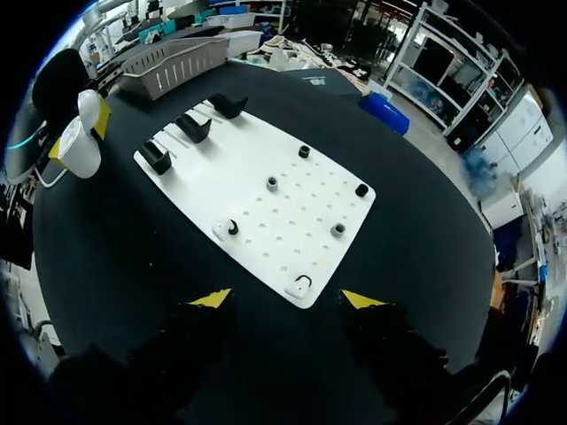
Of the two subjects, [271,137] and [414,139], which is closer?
[271,137]

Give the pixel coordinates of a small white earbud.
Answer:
(300, 285)

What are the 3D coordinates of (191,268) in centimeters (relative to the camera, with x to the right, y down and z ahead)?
(-9.2, 4.5, 16.0)

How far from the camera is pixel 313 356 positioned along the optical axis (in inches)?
5.60

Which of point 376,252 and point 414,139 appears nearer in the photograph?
point 376,252

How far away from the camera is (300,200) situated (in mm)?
190

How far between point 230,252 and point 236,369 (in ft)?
0.375

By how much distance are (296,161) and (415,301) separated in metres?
0.222

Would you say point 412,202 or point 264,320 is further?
point 412,202

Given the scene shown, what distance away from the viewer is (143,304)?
0.450ft

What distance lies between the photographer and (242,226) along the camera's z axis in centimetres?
17.3

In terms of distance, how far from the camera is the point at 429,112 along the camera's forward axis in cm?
177.5

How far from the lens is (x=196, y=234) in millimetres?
172

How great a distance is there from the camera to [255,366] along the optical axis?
0.436 feet

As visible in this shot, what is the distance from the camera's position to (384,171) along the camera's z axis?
23.6cm

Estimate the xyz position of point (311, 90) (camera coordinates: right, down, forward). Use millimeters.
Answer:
(47, -258, 297)

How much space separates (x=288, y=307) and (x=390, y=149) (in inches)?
11.07

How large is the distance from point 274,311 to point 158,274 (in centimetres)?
12.2
